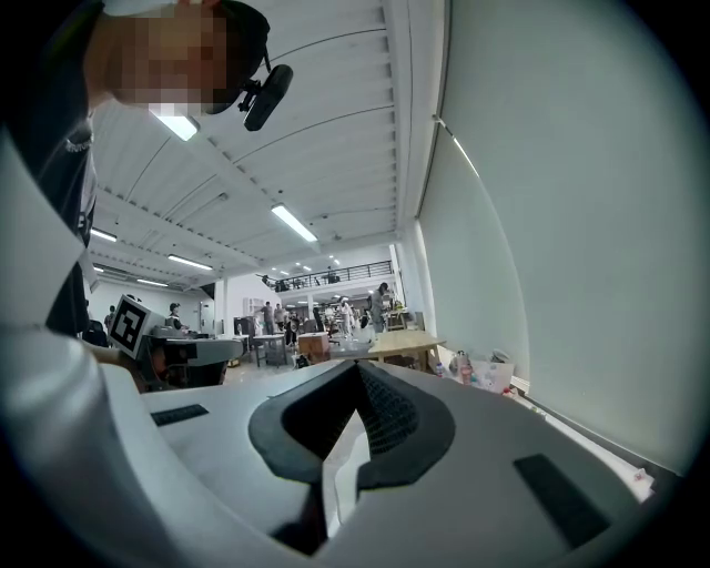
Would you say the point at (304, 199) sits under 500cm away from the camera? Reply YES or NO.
YES

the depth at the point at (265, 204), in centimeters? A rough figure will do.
223

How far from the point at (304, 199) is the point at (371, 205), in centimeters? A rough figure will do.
113

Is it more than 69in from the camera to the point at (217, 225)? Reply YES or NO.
YES

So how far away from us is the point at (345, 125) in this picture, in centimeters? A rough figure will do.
133

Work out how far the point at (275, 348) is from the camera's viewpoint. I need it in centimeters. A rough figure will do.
395

